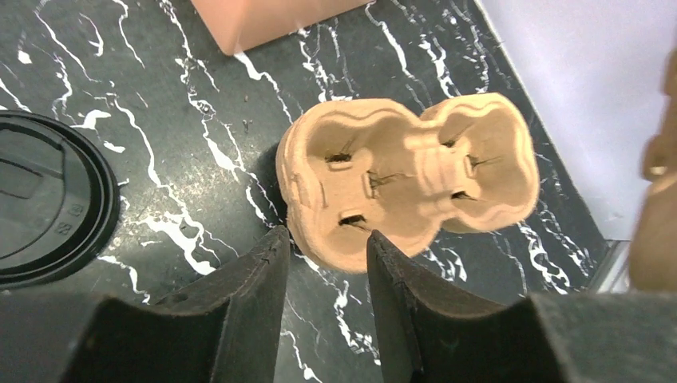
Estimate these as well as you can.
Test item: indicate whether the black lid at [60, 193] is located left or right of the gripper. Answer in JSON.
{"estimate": "left"}
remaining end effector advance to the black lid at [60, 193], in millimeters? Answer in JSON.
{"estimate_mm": 25}
